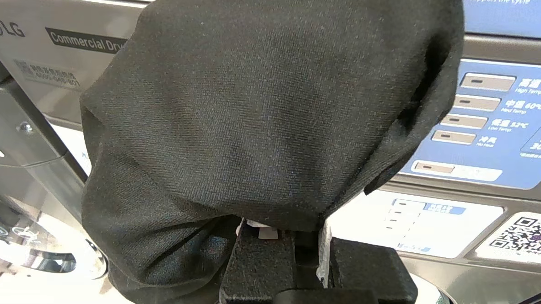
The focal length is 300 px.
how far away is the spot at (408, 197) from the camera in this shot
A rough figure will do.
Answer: 264 millimeters, roughly.
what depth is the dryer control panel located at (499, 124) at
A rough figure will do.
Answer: 192 millimeters, roughly.
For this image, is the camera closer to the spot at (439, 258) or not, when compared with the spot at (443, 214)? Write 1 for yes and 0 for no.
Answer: 0
